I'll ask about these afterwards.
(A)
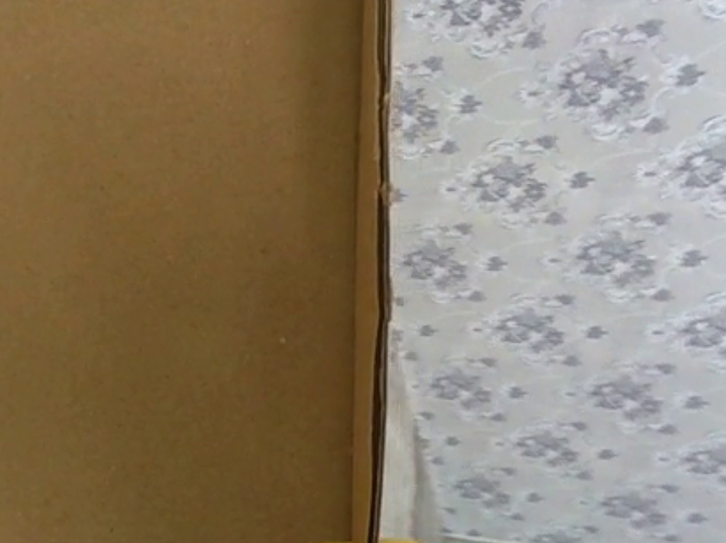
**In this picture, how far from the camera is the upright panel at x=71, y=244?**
The depth is 5.4 in.

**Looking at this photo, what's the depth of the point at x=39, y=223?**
It's 5.4 in away.

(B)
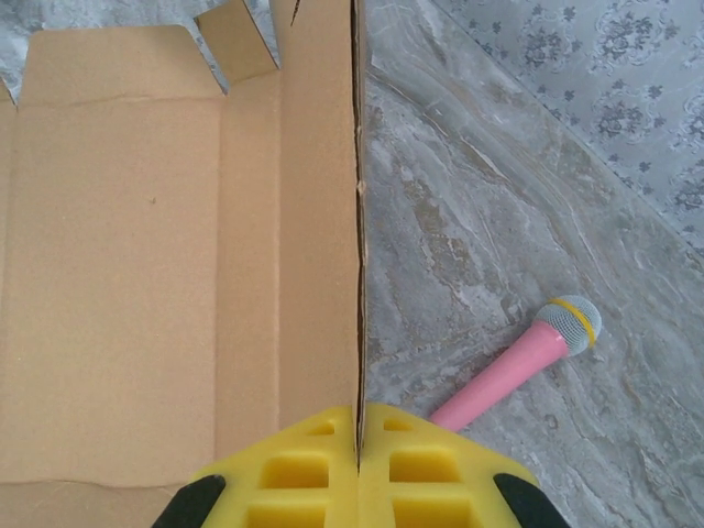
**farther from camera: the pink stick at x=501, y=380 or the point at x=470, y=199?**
The point at x=470, y=199 lies farther out.

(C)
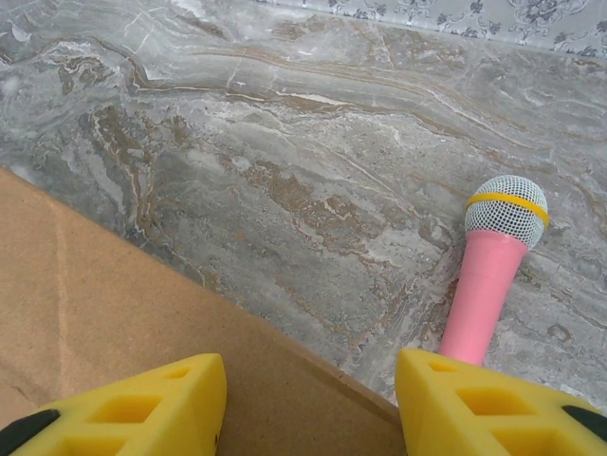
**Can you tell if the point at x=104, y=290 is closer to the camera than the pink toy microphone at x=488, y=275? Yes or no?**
Yes.

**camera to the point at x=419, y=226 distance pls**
Approximately 11.2 in.

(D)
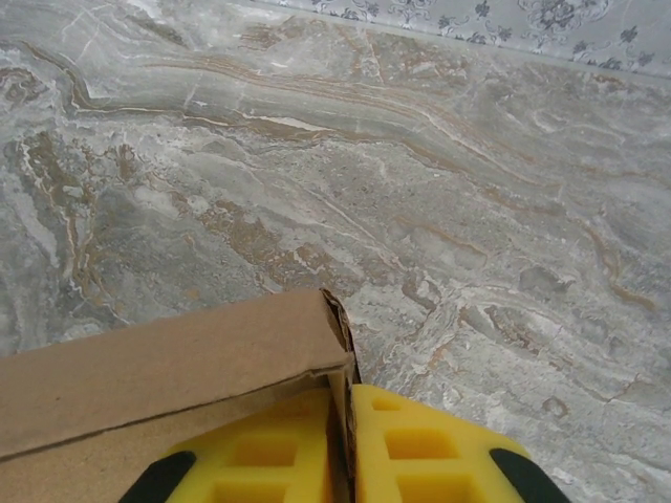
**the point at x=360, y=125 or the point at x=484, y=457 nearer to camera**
That's the point at x=484, y=457.

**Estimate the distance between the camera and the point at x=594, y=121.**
That's 12.3 in.

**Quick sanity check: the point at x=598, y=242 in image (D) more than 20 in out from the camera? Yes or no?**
No.

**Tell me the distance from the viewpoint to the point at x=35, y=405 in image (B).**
Estimated at 10.6 in.

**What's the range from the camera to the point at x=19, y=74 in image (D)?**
13.1 in from the camera.

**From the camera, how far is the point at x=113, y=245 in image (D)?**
Somewhere near 11.1 in.

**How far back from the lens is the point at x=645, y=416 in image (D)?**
9.5 in.

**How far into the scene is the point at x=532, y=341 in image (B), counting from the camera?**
14.5 in or so.

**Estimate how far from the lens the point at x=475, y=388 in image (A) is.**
I'd estimate 22.2 in.

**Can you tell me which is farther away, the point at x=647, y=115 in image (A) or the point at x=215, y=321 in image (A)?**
My answer is the point at x=647, y=115 in image (A).

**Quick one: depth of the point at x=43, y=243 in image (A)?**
5.4 in or so.

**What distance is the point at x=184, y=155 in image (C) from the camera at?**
It's about 12.5 in away.

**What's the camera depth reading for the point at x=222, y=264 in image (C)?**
About 10.9 in from the camera.

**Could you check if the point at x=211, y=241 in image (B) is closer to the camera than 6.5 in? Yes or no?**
No.

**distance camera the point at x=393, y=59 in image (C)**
Roughly 13.9 in.

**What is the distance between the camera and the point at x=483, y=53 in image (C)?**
Looks like 13.9 in.

